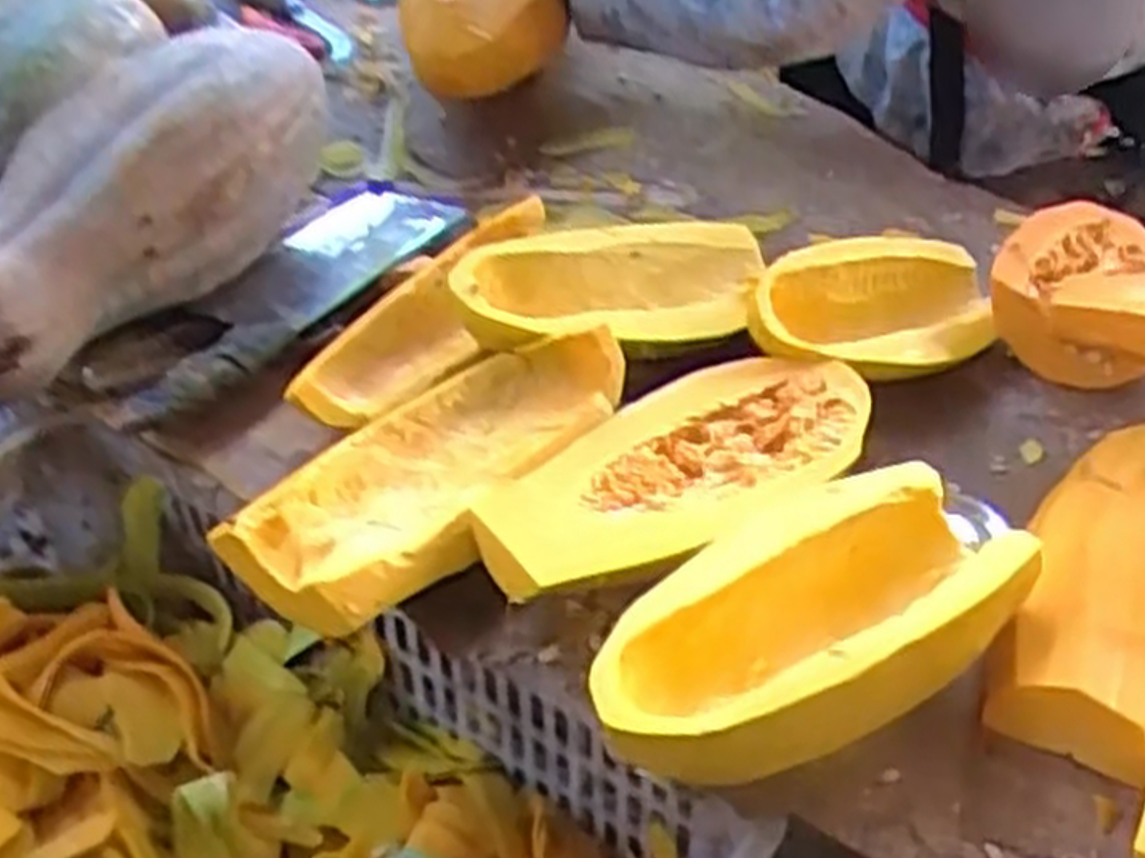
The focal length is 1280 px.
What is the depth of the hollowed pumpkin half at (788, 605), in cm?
61.1
